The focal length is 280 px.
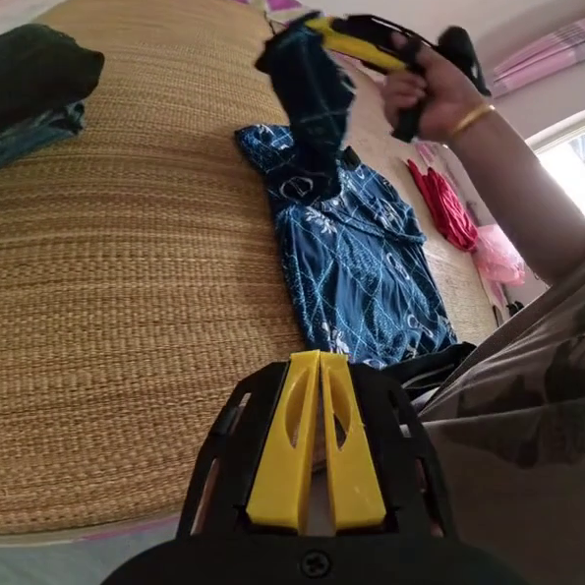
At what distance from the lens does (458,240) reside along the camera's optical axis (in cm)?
94.1

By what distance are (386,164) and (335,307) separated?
723 millimetres

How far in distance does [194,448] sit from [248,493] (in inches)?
9.41

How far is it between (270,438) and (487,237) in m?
1.386

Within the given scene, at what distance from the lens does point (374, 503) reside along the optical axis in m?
0.053

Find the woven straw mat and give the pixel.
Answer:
[65,284]

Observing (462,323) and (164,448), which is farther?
(462,323)

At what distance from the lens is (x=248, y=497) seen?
0.058 metres

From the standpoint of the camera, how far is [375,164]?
0.845 metres

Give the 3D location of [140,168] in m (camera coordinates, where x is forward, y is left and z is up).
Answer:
(0.364, 0.224, 0.190)

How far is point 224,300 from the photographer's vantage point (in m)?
0.350

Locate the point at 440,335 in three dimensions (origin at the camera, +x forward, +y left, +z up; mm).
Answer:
(583, -348, -91)

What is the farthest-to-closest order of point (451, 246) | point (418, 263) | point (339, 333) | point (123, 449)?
point (451, 246)
point (418, 263)
point (339, 333)
point (123, 449)

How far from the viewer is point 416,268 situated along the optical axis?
66.8cm

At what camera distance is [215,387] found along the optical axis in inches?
11.63

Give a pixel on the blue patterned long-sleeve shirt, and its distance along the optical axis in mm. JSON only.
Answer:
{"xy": [360, 263], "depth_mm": 523}

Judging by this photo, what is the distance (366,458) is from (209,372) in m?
0.264

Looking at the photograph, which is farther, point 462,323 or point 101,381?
point 462,323

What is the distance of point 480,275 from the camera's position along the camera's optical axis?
1056 mm
